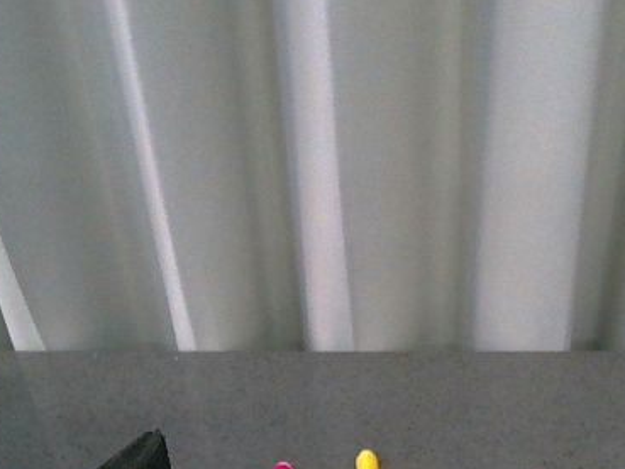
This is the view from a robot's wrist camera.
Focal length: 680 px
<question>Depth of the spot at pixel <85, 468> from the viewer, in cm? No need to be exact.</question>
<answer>52 cm.</answer>
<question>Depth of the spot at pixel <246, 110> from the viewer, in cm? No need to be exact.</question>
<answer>60 cm.</answer>
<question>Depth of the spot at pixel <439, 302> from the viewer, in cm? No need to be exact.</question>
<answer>68 cm.</answer>
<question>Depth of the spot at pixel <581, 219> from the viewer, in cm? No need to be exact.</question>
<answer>57 cm.</answer>
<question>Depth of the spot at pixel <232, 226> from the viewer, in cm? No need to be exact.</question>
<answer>64 cm.</answer>
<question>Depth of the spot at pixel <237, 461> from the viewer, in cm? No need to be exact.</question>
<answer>51 cm.</answer>
